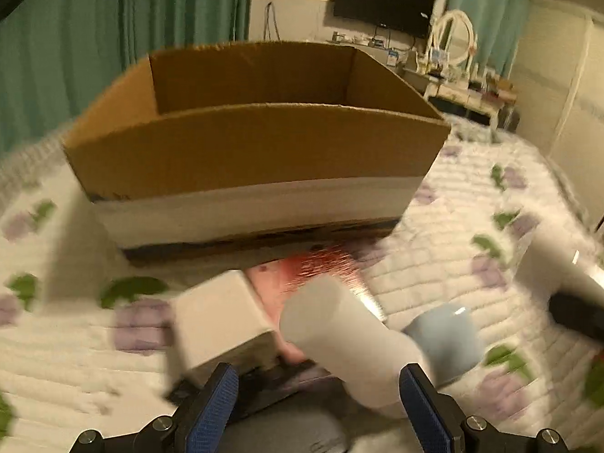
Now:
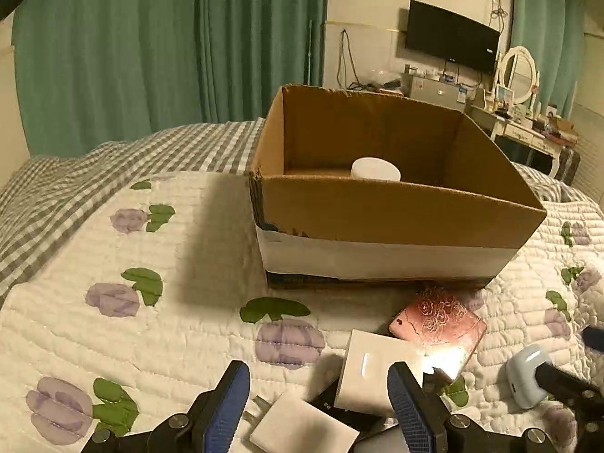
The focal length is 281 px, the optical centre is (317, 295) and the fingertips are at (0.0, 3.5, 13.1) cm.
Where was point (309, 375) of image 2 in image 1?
[166, 361]
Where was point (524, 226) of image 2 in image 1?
[423, 144]
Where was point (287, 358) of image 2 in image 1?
[143, 343]
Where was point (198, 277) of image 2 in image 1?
[65, 270]
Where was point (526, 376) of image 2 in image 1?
[451, 338]
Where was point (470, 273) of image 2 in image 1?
[362, 215]
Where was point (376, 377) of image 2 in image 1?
[213, 346]
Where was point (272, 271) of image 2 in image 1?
[122, 246]
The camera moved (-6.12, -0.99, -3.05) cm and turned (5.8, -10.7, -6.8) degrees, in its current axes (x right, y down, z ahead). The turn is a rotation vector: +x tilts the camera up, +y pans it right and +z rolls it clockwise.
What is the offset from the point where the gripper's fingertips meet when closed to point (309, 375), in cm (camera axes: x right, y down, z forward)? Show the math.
Same point in image 1: (166, 361)
Lens distortion: too large to triangulate
Depth ≈ 18.6 cm
Right of the camera ≈ -0.5 cm
Down from the camera ≈ 5.5 cm
From the fingertips = (right, down, depth) - fingertips = (-0.5, 5.5, 18.6) - (0.0, 3.5, 13.1) = (-0.5, 2.0, 5.5) cm
Between the fingers? no
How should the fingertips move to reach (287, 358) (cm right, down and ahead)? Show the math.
Same point in image 1: (143, 343)
Lens distortion: too large to triangulate
Depth ≈ 19.1 cm
Right of the camera = (x - centre x) * depth / focal length = (287 - 317) * 19.1 / 281 = -2.0 cm
Down from the camera = (y - centre y) * depth / focal length = (358 - 295) * 19.1 / 281 = 4.3 cm
From the fingertips = (right, down, depth) - fingertips = (-2.0, 4.3, 19.1) - (0.0, 3.5, 13.1) = (-2.0, 0.8, 6.0) cm
Between the fingers? no
